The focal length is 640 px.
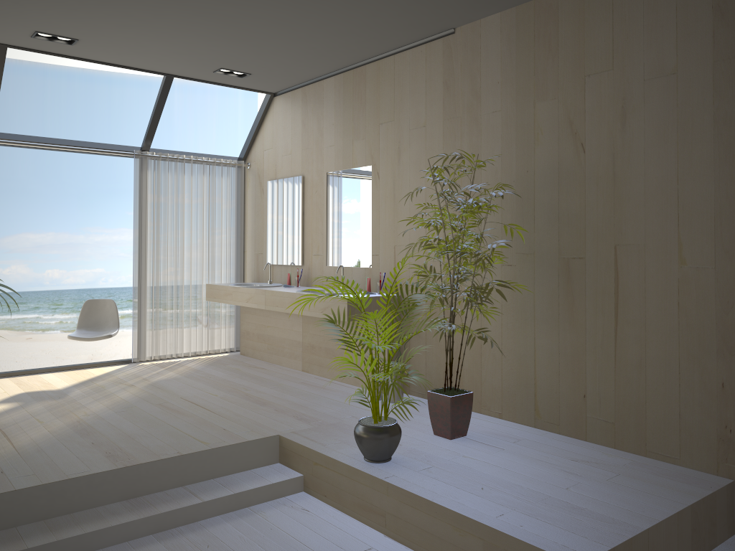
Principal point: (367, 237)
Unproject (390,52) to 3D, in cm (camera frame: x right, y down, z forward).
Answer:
(18, -151, 518)

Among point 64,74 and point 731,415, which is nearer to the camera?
point 731,415

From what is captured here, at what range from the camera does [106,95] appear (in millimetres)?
15713

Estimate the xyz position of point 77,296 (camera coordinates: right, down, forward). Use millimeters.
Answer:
(-6993, 1432, 15343)

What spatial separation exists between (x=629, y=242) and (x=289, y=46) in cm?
300

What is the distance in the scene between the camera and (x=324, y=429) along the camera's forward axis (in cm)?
401

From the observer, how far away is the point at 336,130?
5.76 meters

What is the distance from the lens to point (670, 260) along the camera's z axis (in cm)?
340

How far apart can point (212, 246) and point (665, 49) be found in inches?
188

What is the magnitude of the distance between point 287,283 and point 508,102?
9.31 ft

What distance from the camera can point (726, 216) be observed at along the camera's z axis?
3188mm

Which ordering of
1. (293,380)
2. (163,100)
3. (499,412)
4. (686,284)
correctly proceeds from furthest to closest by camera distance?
1. (163,100)
2. (293,380)
3. (499,412)
4. (686,284)

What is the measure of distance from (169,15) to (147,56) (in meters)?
1.05

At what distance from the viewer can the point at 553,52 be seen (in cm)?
399

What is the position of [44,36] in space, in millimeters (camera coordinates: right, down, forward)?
(-2495, -1547, 4903)

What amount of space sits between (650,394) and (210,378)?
3618mm

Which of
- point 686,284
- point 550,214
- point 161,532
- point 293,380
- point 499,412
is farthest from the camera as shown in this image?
point 293,380

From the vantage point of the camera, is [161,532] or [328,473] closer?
[161,532]

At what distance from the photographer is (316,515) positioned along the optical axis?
3.34 meters

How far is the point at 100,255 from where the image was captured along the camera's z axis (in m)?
15.6

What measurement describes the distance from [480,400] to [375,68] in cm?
281

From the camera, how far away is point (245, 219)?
23.2ft
